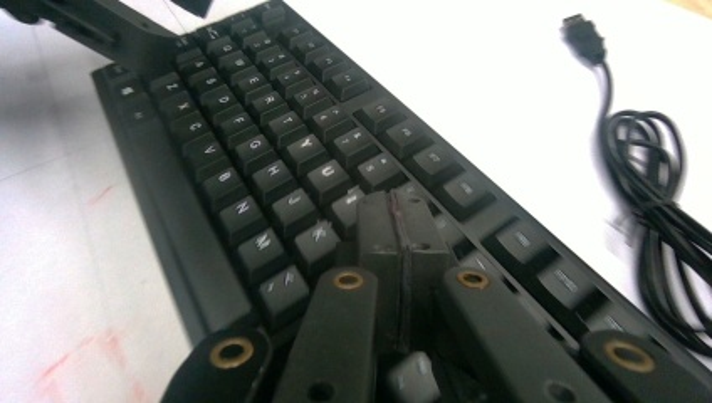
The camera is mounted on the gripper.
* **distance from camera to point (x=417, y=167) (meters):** 0.152
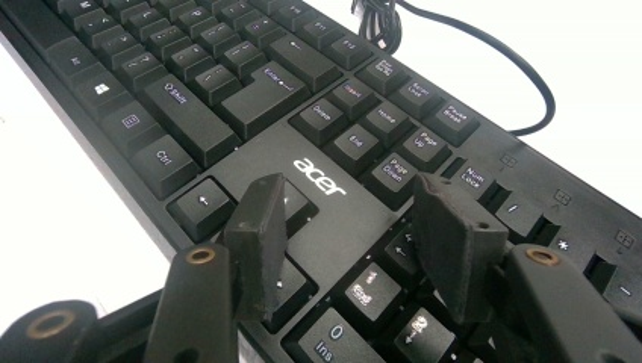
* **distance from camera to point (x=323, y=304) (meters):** 0.100
